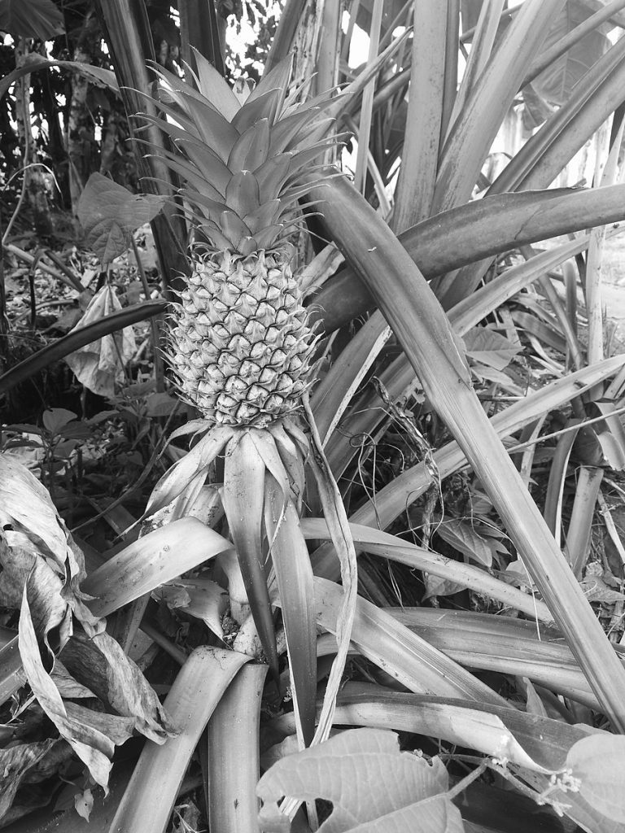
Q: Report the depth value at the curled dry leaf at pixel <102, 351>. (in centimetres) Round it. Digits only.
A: 92
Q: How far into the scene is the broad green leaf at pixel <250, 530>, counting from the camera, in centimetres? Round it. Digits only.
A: 56
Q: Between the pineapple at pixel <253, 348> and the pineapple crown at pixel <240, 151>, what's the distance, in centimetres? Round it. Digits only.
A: 15
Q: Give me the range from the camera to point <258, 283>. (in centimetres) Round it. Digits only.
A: 54
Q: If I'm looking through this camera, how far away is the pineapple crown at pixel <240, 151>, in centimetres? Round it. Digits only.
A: 52
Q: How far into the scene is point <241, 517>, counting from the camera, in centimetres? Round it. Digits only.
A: 56
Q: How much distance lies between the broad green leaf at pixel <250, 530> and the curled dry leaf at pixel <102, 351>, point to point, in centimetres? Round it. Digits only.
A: 47
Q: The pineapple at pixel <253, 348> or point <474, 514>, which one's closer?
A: pineapple at pixel <253, 348>
